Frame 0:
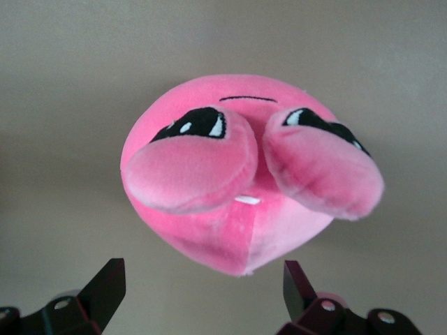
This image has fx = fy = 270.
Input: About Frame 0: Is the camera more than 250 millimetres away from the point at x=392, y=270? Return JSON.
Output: {"value": true}
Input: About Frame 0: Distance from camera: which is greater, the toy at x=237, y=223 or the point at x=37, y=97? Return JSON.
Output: {"value": "point at x=37, y=97"}
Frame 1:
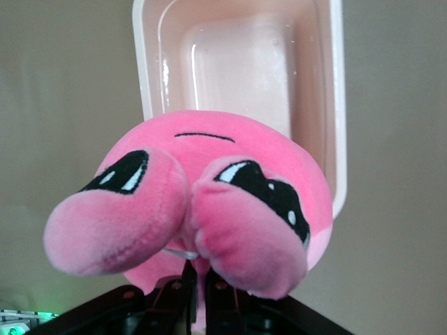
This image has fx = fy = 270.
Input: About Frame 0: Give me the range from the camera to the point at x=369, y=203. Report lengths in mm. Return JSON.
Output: {"value_mm": 106}
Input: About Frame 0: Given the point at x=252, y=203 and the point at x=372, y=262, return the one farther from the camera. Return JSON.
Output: {"value": "point at x=372, y=262"}
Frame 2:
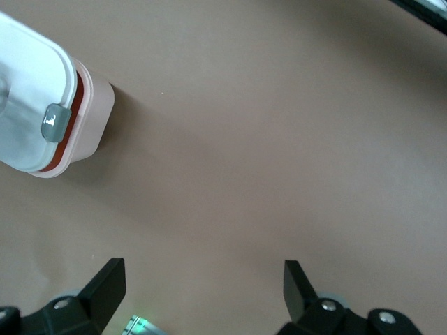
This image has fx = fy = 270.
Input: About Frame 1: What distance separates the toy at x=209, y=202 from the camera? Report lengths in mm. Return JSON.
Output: {"value_mm": 103}
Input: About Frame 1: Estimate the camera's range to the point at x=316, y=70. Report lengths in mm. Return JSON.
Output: {"value_mm": 373}
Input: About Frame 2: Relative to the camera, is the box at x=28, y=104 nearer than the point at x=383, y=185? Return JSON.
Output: {"value": true}
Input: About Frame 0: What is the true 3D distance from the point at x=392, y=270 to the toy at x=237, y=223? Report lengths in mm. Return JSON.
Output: {"value_mm": 278}
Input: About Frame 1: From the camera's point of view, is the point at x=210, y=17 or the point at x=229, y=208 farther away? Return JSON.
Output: {"value": "point at x=210, y=17"}
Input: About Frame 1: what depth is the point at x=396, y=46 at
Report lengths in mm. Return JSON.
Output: {"value_mm": 411}
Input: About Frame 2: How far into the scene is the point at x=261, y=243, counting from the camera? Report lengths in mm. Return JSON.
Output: {"value_mm": 636}
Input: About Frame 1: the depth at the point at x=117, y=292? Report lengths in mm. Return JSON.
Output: {"value_mm": 110}
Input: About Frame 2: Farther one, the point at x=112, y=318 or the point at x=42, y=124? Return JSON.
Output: {"value": "point at x=112, y=318"}
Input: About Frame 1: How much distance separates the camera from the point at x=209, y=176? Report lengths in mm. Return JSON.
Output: {"value_mm": 111}
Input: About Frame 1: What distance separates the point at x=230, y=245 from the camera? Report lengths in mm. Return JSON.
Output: {"value_mm": 97}
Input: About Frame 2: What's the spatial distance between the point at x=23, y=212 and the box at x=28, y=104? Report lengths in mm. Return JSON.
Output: {"value_mm": 378}
